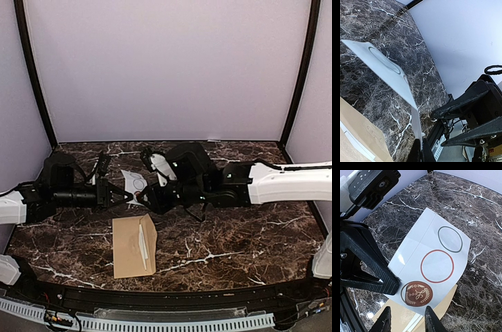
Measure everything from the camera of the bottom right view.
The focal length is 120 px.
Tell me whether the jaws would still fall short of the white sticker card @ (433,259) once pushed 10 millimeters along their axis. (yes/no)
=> Yes
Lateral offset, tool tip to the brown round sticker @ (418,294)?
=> 10 millimeters right
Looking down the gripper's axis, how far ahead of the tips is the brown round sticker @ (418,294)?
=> 20 millimeters
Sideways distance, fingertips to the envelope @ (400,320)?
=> 18 millimeters left
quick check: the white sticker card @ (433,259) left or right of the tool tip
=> Right
